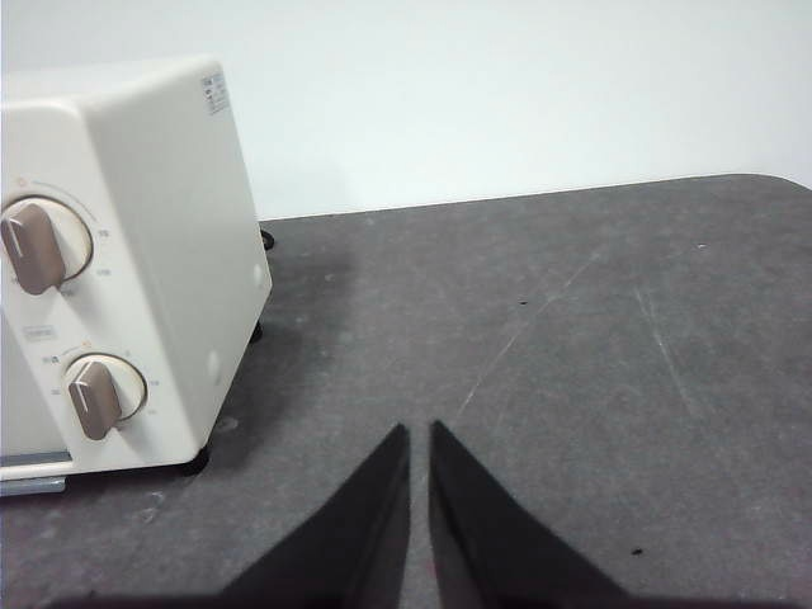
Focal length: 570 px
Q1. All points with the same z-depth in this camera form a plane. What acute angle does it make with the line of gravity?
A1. 27 degrees

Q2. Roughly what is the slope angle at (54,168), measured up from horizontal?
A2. 89 degrees

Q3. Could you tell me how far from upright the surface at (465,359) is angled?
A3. 90 degrees

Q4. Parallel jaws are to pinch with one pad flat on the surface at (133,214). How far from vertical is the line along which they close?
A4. 89 degrees

